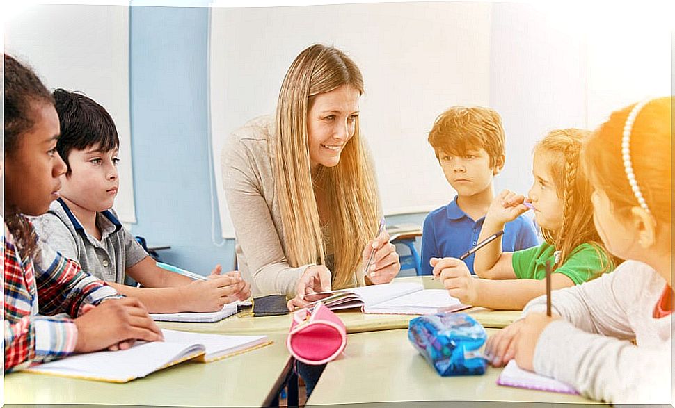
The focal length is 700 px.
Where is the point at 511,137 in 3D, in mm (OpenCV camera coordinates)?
(360, -137, 1461)

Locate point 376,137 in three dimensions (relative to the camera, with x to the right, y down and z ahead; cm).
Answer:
(8, -14, 151)

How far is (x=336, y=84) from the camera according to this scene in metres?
1.51

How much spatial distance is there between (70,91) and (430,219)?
2.69 ft

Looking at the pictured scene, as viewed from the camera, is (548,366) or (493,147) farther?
(493,147)

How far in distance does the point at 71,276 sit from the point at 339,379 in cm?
56

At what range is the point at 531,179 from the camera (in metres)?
1.44

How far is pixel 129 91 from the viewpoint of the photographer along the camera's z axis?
1541 mm

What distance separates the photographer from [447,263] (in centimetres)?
147

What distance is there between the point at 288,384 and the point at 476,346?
1.18ft

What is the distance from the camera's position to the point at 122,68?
154 cm

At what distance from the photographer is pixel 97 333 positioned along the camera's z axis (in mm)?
1155

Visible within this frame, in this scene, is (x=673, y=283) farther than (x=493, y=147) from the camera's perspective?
No

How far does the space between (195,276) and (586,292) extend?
2.69 ft

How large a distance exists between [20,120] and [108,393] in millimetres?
506

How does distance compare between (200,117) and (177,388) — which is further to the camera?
(200,117)

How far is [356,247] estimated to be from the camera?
5.08 ft

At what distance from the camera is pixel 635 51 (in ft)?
4.51

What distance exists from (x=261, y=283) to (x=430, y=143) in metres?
0.48

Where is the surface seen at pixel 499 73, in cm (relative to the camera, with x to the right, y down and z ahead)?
(34, -27, 146)

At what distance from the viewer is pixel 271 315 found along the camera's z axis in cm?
147
